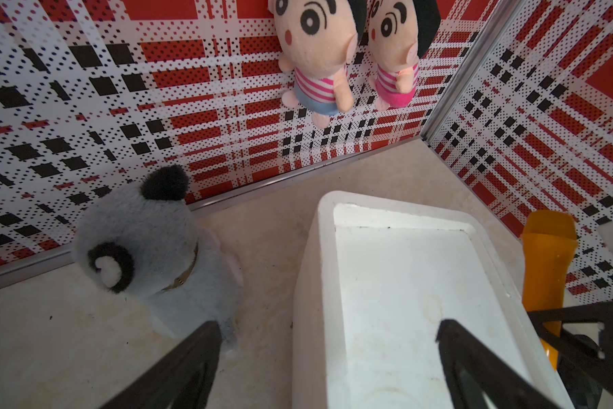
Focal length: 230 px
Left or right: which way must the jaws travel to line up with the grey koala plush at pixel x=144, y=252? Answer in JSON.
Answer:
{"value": "left"}
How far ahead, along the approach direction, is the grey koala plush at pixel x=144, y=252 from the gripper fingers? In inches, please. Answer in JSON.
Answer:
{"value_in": 4.6}
